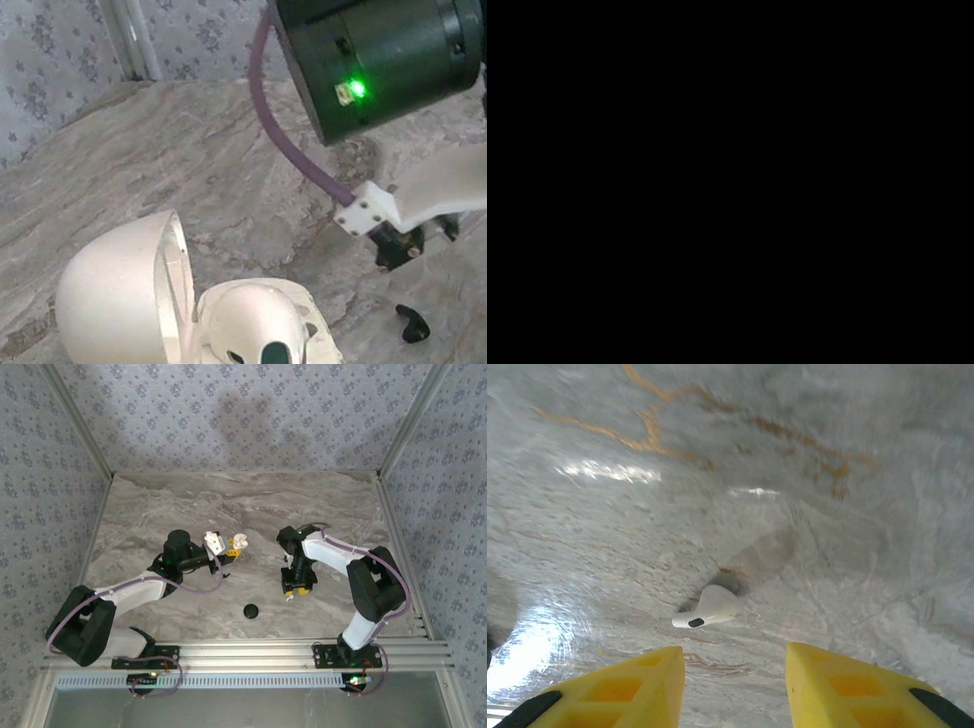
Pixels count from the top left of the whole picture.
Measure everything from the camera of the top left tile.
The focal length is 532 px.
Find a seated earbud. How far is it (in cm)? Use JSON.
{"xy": [264, 344], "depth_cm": 6.6}
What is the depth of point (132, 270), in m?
0.070
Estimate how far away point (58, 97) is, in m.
0.703
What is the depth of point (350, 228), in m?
0.245
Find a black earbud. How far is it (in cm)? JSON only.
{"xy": [410, 324], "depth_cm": 32.0}
